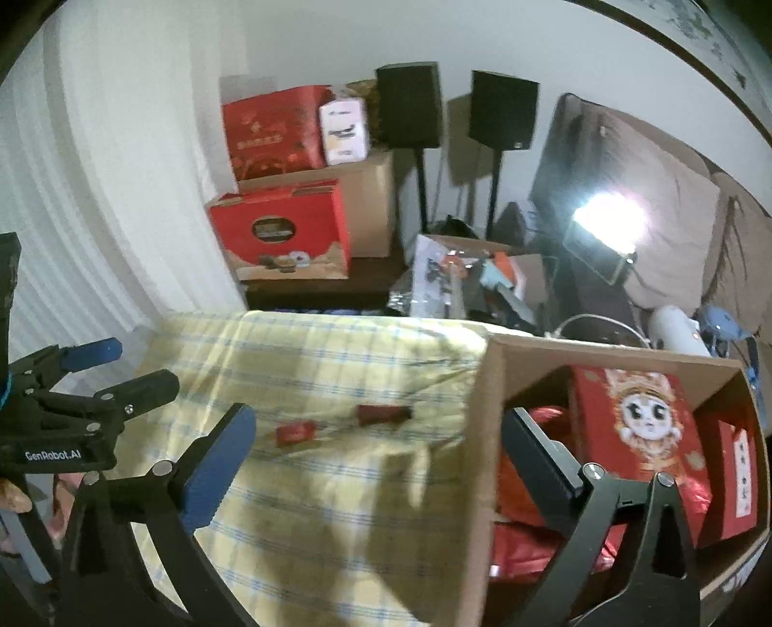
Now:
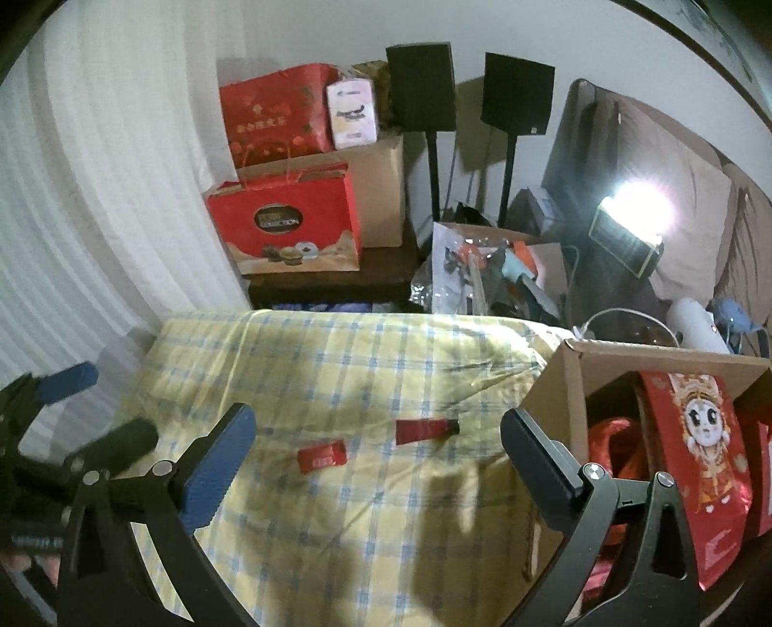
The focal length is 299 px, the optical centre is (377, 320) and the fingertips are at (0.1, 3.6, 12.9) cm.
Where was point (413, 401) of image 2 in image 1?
[376, 390]
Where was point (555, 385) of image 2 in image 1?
[483, 373]
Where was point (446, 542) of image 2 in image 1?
[397, 514]
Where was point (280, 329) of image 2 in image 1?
[267, 327]
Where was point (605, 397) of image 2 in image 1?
[546, 389]
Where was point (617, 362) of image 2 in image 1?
[547, 357]
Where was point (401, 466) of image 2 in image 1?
[360, 444]
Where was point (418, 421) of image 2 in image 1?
[378, 406]
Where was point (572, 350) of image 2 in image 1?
[497, 343]
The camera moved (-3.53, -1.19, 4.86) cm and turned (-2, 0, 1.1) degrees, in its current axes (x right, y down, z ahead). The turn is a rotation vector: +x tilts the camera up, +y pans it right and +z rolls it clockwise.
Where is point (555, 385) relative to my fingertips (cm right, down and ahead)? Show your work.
In image 1: (483, 373)
Lens distortion: too large to triangulate
Depth by eye ≈ 16.5 cm
Right of the camera ≈ 11.5 cm
Down from the camera ≈ 4.2 cm
Offset = (right, down, depth) - fingertips = (11.5, 4.2, 16.5) - (0.1, 3.6, 12.9) = (11.4, 0.6, 3.6) cm
Between the fingers? no
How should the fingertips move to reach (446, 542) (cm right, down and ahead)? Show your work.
In image 1: (397, 514)
Lens distortion: too large to triangulate
Depth by eye ≈ 18.9 cm
Right of the camera ≈ 5.6 cm
Down from the camera ≈ 18.1 cm
Offset = (right, down, depth) - fingertips = (5.6, 18.1, 18.9) - (0.1, 3.6, 12.9) = (5.5, 14.5, 6.0) cm
Between the fingers? no
